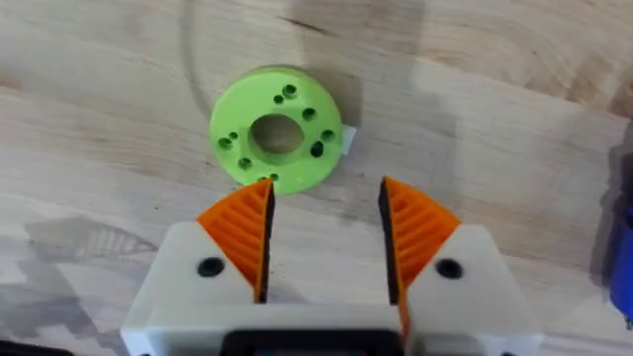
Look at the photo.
(1) Please check if the green disc near column 275, row 93's width goes beyond 16 cm.
Solution: nope
(2) distance from camera to the green disc near column 275, row 93? (in cm) Reply in plain English.
Solution: I'd estimate 22.5 cm.
